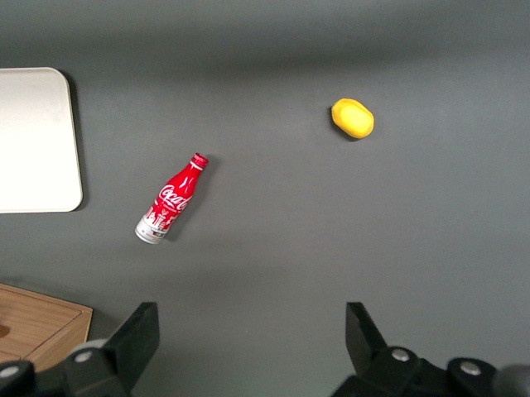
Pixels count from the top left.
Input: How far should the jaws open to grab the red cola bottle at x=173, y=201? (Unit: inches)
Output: around 2.1 in
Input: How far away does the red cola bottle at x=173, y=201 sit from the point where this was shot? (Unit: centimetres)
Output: around 58.1 cm
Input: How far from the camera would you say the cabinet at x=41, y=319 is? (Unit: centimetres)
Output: around 59.2 cm
